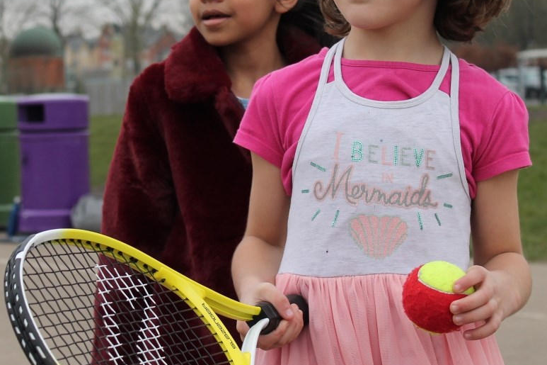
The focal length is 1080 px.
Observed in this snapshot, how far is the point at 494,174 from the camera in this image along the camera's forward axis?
75.6 inches

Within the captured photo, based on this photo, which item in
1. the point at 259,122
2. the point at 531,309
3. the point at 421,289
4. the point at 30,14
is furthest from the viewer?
the point at 30,14

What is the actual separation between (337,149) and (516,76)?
40.5 metres

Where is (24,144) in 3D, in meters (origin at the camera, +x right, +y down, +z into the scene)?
(-2.48, -0.38, 10.67)

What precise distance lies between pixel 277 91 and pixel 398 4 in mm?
284

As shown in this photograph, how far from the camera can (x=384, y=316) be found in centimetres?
186

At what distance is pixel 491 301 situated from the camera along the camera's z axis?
5.78 feet

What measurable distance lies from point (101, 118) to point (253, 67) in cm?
2466

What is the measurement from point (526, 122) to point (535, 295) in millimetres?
5987

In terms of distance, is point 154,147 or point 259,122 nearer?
point 259,122

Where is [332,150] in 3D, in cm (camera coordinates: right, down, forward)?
(10, -6, 190)

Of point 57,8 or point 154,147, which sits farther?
point 57,8

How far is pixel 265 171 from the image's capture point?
2055 mm

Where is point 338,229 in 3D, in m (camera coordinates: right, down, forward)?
(0.11, 0.08, 1.90)

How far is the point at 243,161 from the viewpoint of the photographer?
9.53ft

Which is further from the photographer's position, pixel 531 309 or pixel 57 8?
pixel 57 8

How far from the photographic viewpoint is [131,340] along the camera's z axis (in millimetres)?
2052

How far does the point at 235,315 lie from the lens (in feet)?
5.93

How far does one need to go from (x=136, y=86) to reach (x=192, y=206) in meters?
0.40

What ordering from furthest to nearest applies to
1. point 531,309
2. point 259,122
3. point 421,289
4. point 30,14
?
1. point 30,14
2. point 531,309
3. point 259,122
4. point 421,289

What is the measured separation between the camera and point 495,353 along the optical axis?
1989 millimetres

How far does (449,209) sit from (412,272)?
0.17m

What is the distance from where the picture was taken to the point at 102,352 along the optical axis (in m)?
2.06
